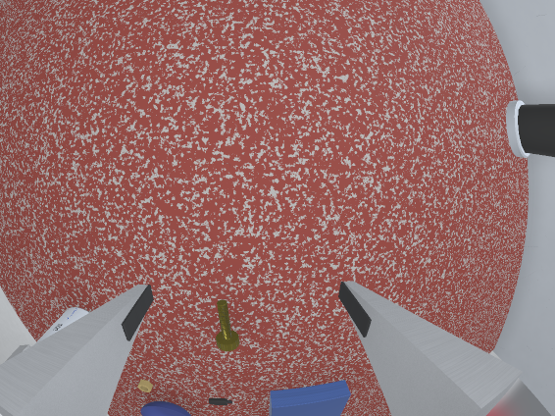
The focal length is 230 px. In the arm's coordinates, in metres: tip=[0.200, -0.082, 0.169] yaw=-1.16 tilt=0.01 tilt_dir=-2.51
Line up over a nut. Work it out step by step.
Nut: pixel (145, 386)
Where the gripper would land: (244, 236)
Gap right in the image: about -0.143 m
Gap up in the image: about -0.223 m
Image right, in the arm's axes = (cos(yaw), sin(yaw)) = (cos(-1.16), sin(-1.16)) = (0.399, -0.917)
Image up, in the arm's axes = (-sin(yaw), cos(yaw)) = (0.917, 0.399)
Move = gap right * image right + gap up * image up = -0.143 * (0.399, -0.917) + (-0.223) * (0.917, 0.399) = (-0.262, 0.042) m
Target = tip + move = (0.200, -0.082) + (-0.262, 0.042) = (-0.062, -0.040) m
Distance to move = sqrt((-0.262)^2 + 0.042^2) = 0.265 m
Lined up before the move (within 0.02 m)? 0.265 >= 0.02, so no
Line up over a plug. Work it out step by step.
Plug: pixel (220, 401)
Where the gripper would land: (244, 236)
Gap right in the image: about -0.039 m
Gap up in the image: about -0.250 m
Image right, in the arm's axes = (cos(yaw), sin(yaw)) = (cos(-1.16), sin(-1.16)) = (0.399, -0.917)
Image up, in the arm's axes = (-sin(yaw), cos(yaw)) = (0.917, 0.399)
Move = gap right * image right + gap up * image up = -0.039 * (0.399, -0.917) + (-0.250) * (0.917, 0.399) = (-0.245, -0.064) m
Target = tip + move = (0.200, -0.082) + (-0.245, -0.064) = (-0.045, -0.146) m
Distance to move = sqrt((-0.245)^2 + (-0.064)^2) = 0.253 m
Lined up before the move (within 0.02 m)? 0.253 >= 0.02, so no
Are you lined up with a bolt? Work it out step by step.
Bolt: pixel (227, 337)
Where the gripper would land: (244, 236)
Gap right in the image: about -0.019 m
Gap up in the image: about -0.102 m
Image right, in the arm's axes = (cos(yaw), sin(yaw)) = (cos(-1.16), sin(-1.16)) = (0.399, -0.917)
Image up, in the arm's axes = (-sin(yaw), cos(yaw)) = (0.917, 0.399)
Move = gap right * image right + gap up * image up = -0.019 * (0.399, -0.917) + (-0.102) * (0.917, 0.399) = (-0.101, -0.023) m
Target = tip + move = (0.200, -0.082) + (-0.101, -0.023) = (0.099, -0.105) m
Distance to move = sqrt((-0.101)^2 + (-0.023)^2) = 0.104 m
Lined up (within 0.02 m)? 0.104 >= 0.02, so no
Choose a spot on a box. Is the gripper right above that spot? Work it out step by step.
Box: pixel (306, 411)
Where the gripper would land: (244, 236)
Gap right in the image: about 0.081 m
Gap up in the image: about -0.254 m
Image right, in the arm's axes = (cos(yaw), sin(yaw)) = (cos(-1.16), sin(-1.16)) = (0.399, -0.917)
Image up, in the arm's axes = (-sin(yaw), cos(yaw)) = (0.917, 0.399)
Move = gap right * image right + gap up * image up = 0.081 * (0.399, -0.917) + (-0.254) * (0.917, 0.399) = (-0.201, -0.176) m
Target = tip + move = (0.200, -0.082) + (-0.201, -0.176) = (-0.001, -0.258) m
Distance to move = sqrt((-0.201)^2 + (-0.176)^2) = 0.267 m
Lined up (within 0.02 m)? 0.267 >= 0.02, so no
